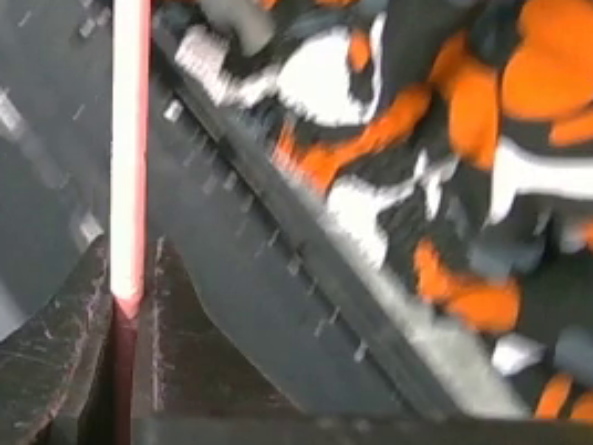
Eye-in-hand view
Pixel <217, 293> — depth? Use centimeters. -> 35.8
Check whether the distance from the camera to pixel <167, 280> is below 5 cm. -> No
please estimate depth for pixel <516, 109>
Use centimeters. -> 21.8
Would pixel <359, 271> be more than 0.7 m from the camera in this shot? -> No
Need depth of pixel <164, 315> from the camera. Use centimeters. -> 10.4
